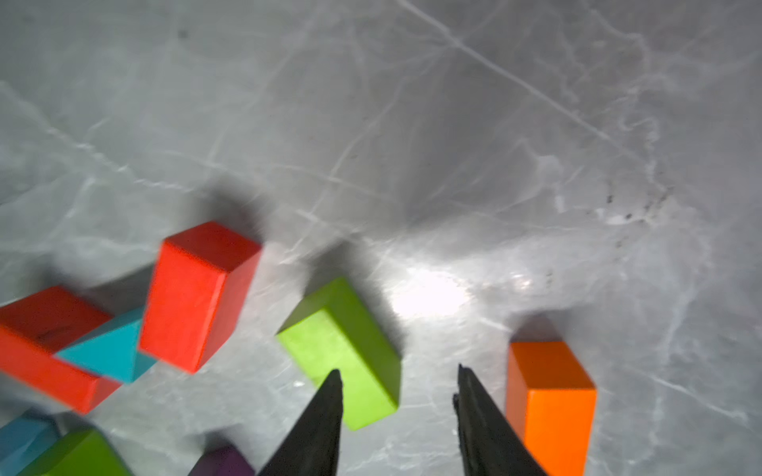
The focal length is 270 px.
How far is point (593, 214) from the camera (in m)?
0.124
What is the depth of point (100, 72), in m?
0.124
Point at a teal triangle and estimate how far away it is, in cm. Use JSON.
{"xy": [104, 352], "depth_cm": 13.1}
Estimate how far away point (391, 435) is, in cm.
17.3
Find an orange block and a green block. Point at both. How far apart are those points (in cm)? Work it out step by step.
Orange block: pixel (551, 387), depth ≈ 11.9 cm
Green block: pixel (331, 336), depth ≈ 11.8 cm
Offset across the image ≈ 10.0 cm
Depth offset = 11.9 - 11.8 = 0.1 cm
Total distance = √(offset across the image² + depth offset²) = √(10.0² + 0.1²) = 10.0 cm
